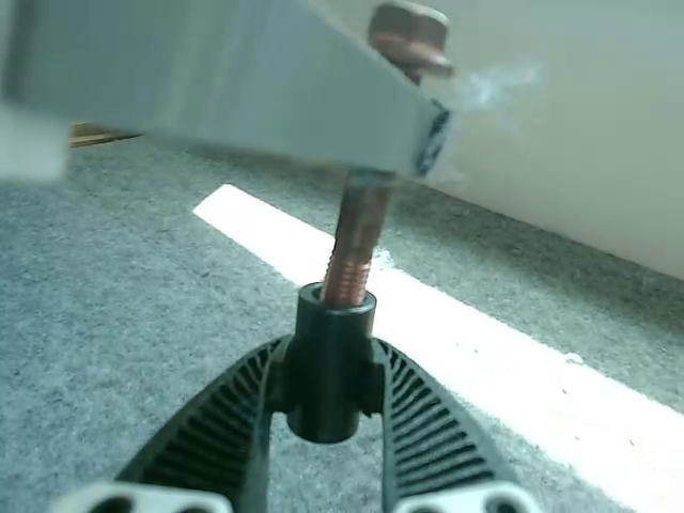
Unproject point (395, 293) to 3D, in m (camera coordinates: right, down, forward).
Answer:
(0.033, 0.029, 0.380)

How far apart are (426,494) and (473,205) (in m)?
0.478

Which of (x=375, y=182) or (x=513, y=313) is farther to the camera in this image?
(x=513, y=313)

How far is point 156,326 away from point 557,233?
37.9cm

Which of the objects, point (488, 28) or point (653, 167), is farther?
point (488, 28)

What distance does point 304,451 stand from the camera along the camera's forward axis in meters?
0.253

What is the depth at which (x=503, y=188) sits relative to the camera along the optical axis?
0.509 meters

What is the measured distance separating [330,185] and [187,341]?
0.948 feet

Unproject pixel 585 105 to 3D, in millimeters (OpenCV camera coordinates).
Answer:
(204, -134, 428)

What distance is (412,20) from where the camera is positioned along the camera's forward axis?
0.090 metres

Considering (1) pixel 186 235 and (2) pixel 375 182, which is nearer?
(2) pixel 375 182

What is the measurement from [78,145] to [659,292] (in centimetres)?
66.9

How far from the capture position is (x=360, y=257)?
0.104m

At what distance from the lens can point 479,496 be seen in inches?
2.93

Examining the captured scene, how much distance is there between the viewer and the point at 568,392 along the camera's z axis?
29.9 centimetres

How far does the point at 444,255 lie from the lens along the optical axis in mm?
434

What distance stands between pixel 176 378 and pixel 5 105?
27.9cm

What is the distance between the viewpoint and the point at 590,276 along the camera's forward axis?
16.45 inches

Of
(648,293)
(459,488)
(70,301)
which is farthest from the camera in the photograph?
(648,293)

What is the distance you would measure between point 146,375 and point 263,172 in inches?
13.28

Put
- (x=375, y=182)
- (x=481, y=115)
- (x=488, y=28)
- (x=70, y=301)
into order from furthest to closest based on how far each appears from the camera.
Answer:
1. (x=481, y=115)
2. (x=488, y=28)
3. (x=70, y=301)
4. (x=375, y=182)

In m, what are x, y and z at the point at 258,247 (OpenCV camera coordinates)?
(-0.086, -0.009, 0.428)

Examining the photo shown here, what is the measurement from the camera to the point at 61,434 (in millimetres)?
254
